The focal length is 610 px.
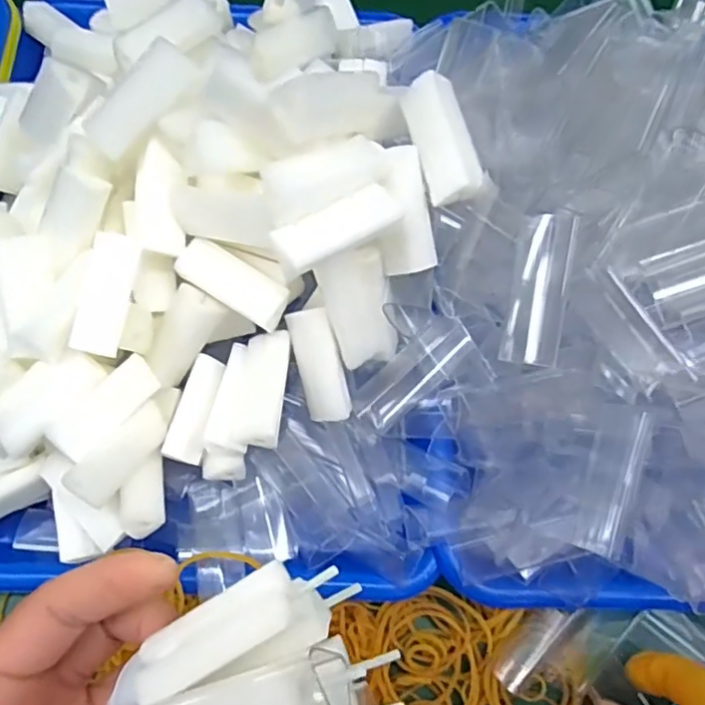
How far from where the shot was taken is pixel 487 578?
25.4cm

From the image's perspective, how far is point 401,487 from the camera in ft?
0.882

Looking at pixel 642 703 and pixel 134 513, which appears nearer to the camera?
pixel 134 513

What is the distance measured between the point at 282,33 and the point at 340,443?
195 mm

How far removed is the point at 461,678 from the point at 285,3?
324 millimetres

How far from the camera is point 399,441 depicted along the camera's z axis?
0.893 feet

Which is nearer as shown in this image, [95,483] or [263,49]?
[95,483]

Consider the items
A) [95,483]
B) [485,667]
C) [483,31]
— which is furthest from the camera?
[485,667]

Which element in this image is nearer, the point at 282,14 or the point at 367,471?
the point at 367,471

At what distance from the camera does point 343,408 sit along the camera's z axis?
9.61 inches

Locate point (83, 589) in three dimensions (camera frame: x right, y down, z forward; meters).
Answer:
(-0.081, 0.072, 0.174)

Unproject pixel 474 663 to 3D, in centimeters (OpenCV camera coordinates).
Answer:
(5.5, 14.1, 26.9)

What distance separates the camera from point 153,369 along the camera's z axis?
24.5cm

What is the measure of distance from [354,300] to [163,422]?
9.4 cm

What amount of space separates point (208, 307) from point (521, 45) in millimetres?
157

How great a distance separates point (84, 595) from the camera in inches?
6.80

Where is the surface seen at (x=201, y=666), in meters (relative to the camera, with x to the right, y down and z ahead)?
(-0.038, 0.079, 0.145)

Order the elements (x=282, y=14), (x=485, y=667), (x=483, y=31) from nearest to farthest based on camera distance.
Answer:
(x=483, y=31), (x=485, y=667), (x=282, y=14)

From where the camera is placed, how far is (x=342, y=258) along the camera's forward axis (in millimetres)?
227

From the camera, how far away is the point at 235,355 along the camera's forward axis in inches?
9.92

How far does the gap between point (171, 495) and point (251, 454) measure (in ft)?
0.133

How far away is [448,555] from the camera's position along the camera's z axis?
26.0cm

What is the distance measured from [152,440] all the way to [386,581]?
0.391 feet
